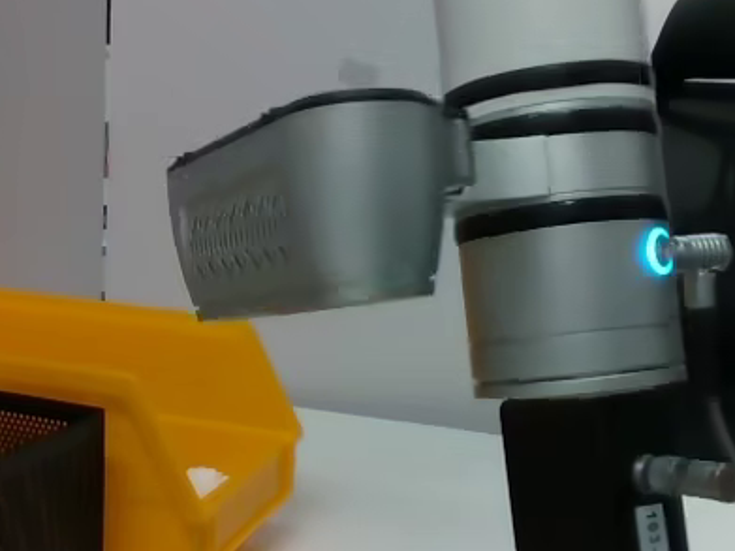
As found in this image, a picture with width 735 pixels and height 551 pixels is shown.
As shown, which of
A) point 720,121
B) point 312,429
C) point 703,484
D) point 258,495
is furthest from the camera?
point 720,121

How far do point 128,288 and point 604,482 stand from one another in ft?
2.183

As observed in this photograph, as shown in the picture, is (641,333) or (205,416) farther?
(205,416)

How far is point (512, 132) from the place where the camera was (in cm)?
30.3

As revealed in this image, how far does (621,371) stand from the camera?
0.968ft

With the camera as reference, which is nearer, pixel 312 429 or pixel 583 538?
pixel 583 538

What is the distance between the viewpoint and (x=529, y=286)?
0.987ft

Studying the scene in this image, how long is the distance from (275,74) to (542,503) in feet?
1.972

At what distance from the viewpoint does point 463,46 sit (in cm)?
31.4

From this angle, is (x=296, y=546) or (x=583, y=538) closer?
(x=583, y=538)

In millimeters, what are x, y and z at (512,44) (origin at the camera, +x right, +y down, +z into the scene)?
(38, -61, 304)

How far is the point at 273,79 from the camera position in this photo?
87.6cm

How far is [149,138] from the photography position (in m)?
0.897

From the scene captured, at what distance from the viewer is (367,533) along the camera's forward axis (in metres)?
0.649

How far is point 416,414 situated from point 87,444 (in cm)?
45.7

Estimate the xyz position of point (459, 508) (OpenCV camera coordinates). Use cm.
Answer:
(5.6, 14.2, 69.4)

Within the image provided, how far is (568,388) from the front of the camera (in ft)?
0.971

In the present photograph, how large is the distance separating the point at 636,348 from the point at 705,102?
6.854 ft

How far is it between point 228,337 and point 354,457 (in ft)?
0.611

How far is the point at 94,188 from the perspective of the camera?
896 millimetres

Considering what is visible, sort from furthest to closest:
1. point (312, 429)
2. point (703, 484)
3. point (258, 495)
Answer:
point (312, 429) → point (258, 495) → point (703, 484)

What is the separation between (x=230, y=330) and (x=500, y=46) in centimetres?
34.9

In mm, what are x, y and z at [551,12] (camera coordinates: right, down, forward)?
(48, -69, 302)
